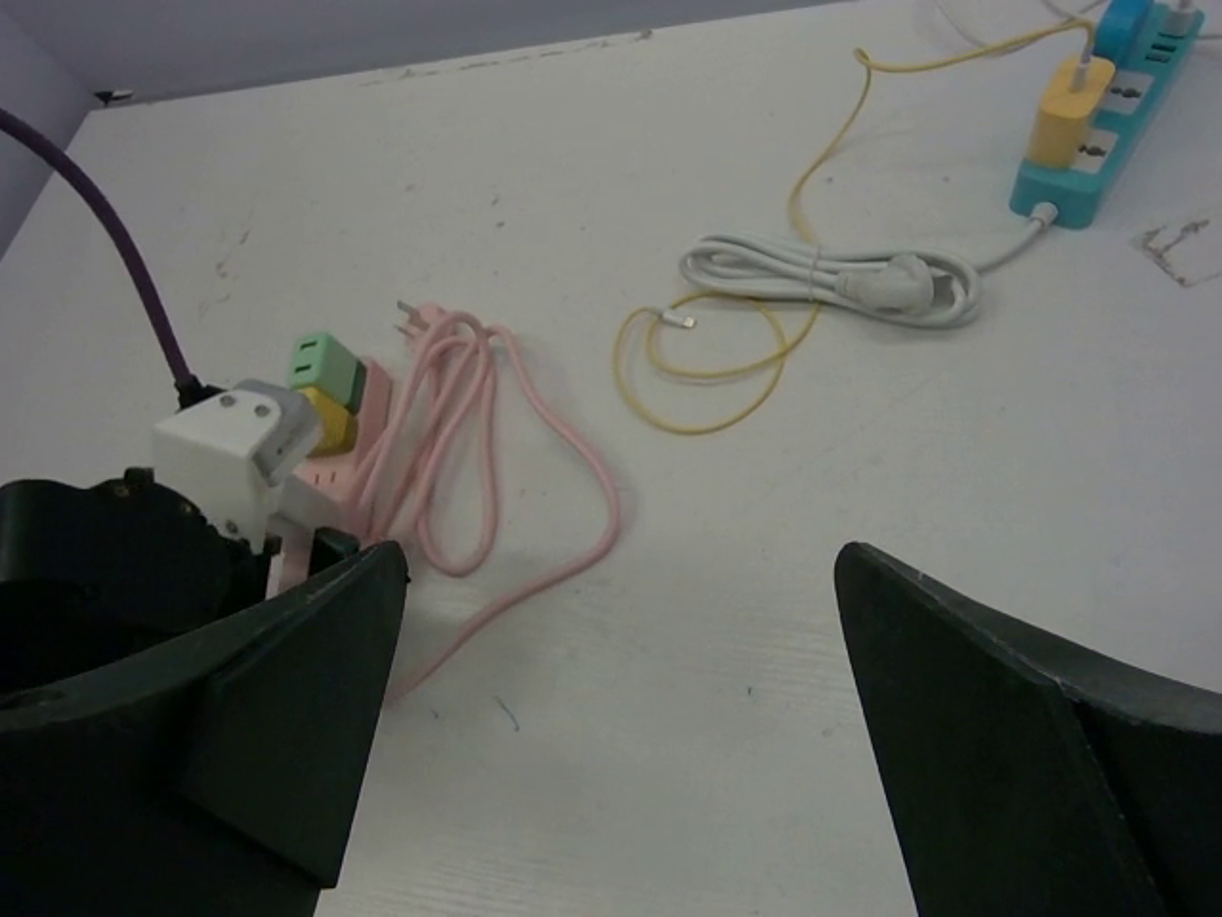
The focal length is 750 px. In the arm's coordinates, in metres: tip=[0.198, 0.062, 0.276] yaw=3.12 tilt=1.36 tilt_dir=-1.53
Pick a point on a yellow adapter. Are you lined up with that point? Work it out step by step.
Yellow adapter: pixel (1066, 109)
Where the gripper would land, going straight down: (768, 739)
Error right in the image: about 0.197 m
Error up in the image: about 0.307 m
Image right, in the arm's axes = (cos(yaw), sin(yaw)) = (cos(3.12), sin(3.12)) = (-1.000, 0.022)
Image up, in the arm's axes = (-sin(yaw), cos(yaw)) = (-0.022, -1.000)
Move = error right * image right + error up * image up = 0.197 * (-1.000, 0.022) + 0.307 * (-0.022, -1.000) = (-0.204, -0.303) m
New position = tip + move = (0.198, 0.062) + (-0.204, -0.303) = (-0.006, -0.241) m
Length of the move = sqrt((-0.204)^2 + (-0.303)^2) = 0.365 m
Lined up (within 0.02 m)? 0.365 >= 0.02, so no
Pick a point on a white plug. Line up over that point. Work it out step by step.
White plug: pixel (902, 287)
Where the gripper would land, going straight down: (768, 739)
Error right in the image: about 0.100 m
Error up in the image: about 0.231 m
Image right, in the arm's axes = (cos(yaw), sin(yaw)) = (cos(3.12), sin(3.12)) = (-1.000, 0.022)
Image up, in the arm's axes = (-sin(yaw), cos(yaw)) = (-0.022, -1.000)
Move = error right * image right + error up * image up = 0.100 * (-1.000, 0.022) + 0.231 * (-0.022, -1.000) = (-0.105, -0.229) m
New position = tip + move = (0.198, 0.062) + (-0.105, -0.229) = (0.093, -0.167) m
Length of the move = sqrt((-0.105)^2 + (-0.229)^2) = 0.252 m
Lined up before moving (within 0.02 m)? 0.252 >= 0.02, so no
